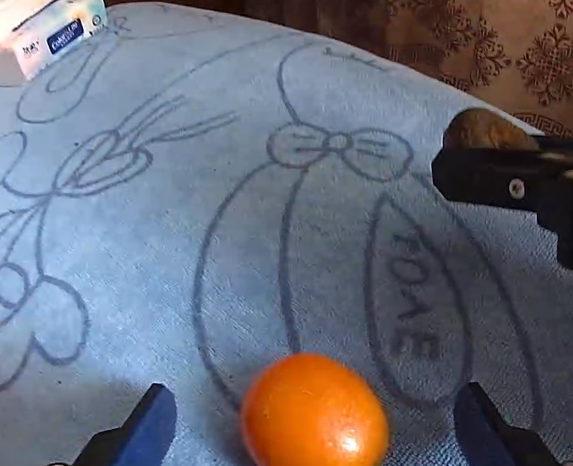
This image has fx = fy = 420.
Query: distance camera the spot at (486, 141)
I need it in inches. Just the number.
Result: 5.1
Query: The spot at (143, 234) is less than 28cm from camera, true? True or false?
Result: true
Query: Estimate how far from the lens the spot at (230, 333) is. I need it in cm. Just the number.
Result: 14.2
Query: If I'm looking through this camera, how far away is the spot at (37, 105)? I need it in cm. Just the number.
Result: 28.5
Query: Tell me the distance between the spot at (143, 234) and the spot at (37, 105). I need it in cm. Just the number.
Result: 20.4
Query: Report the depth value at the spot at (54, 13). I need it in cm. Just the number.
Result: 33.7
